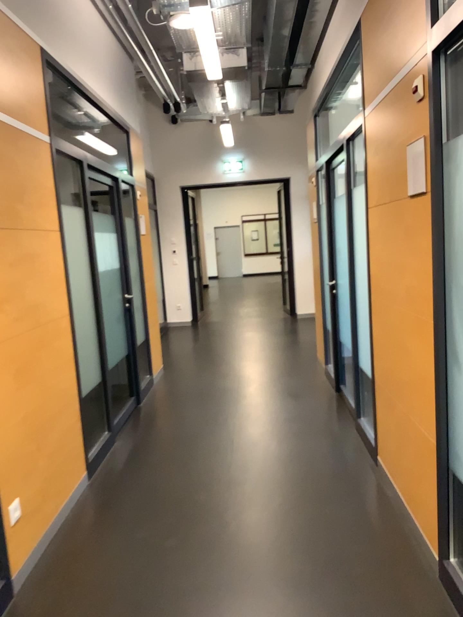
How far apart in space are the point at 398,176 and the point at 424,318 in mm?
667

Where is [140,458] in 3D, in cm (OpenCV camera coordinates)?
(-64, 104, 356)

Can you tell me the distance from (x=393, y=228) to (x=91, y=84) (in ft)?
8.59

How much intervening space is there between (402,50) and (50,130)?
1.94m

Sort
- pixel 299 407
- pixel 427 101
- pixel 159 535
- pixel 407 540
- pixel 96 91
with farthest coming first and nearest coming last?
pixel 299 407
pixel 96 91
pixel 159 535
pixel 407 540
pixel 427 101

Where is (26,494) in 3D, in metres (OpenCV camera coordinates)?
(-0.96, 0.88, 2.42)

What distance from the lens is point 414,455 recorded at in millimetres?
2301

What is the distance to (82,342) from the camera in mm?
3484

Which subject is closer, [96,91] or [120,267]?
[96,91]

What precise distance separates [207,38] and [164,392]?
10.1 ft

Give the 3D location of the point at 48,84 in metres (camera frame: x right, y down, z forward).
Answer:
(-1.07, -1.29, 3.02)

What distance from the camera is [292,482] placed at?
306 cm

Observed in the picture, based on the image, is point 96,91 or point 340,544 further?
point 96,91

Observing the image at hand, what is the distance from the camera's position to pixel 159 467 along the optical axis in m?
3.39

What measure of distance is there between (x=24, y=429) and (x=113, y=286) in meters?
2.15

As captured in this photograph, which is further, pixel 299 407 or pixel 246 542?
pixel 299 407

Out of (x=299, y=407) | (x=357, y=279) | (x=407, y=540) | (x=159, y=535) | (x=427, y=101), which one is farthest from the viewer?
(x=299, y=407)

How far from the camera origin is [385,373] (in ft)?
9.16

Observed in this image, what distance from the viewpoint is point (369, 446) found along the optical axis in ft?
11.4

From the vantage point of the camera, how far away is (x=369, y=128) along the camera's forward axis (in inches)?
106

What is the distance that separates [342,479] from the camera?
3041 millimetres

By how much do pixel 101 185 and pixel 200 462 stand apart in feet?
7.25

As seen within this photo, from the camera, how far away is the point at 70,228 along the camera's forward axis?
10.8 ft
